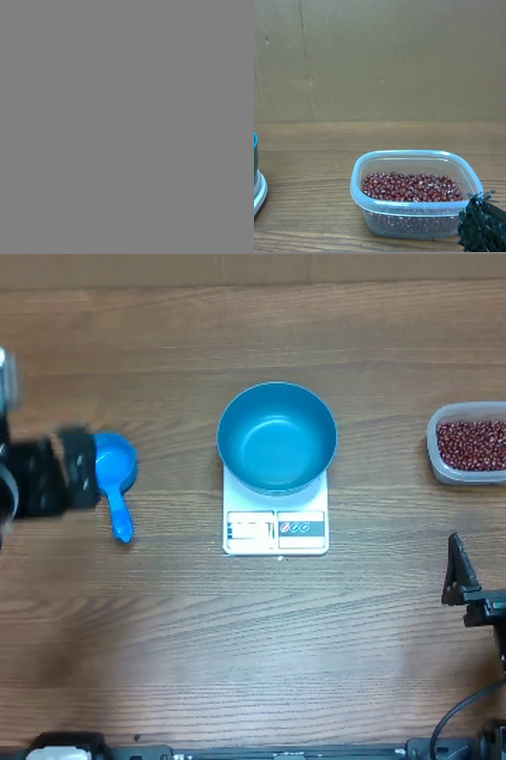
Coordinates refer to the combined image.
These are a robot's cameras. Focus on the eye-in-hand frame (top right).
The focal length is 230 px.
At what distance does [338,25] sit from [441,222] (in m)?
0.48

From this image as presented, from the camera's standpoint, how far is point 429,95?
61.7 centimetres

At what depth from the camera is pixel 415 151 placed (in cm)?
35.4

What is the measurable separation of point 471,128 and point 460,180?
0.30 meters

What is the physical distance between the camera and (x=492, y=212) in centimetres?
8.4

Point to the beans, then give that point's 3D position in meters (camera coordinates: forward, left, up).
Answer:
[411,187], at (0.316, -0.042, -0.084)

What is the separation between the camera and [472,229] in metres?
0.10

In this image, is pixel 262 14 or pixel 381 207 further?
pixel 262 14

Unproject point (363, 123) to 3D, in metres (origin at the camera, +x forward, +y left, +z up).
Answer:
(0.624, 0.046, 0.007)

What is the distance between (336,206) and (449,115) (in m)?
0.42

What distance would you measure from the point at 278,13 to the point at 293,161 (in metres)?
0.36

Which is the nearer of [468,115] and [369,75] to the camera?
[369,75]

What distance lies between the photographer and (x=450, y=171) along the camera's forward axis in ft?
1.13

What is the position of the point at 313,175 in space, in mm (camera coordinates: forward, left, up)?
(412, 123, -92)

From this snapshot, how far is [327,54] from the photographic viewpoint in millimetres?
567

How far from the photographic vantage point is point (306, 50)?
56.2 centimetres

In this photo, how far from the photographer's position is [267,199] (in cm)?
35.4

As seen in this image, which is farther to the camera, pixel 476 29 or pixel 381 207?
pixel 476 29
